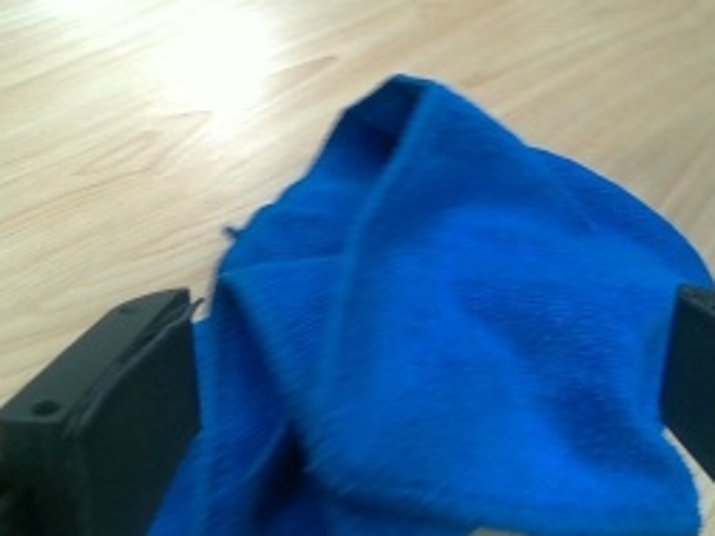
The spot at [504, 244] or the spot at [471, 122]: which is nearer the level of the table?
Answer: The spot at [504, 244].
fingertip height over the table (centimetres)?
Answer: 7.7 cm.
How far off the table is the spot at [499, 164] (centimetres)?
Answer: 5.3 cm.
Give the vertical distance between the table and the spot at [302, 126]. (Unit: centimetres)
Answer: 0.0 cm.
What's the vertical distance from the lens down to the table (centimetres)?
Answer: 16.9 cm.
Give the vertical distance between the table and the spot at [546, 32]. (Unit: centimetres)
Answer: 0.0 cm.
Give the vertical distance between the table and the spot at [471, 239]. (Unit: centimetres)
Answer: 4.5 cm.
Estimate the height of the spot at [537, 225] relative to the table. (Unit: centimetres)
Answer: 3.8 cm.
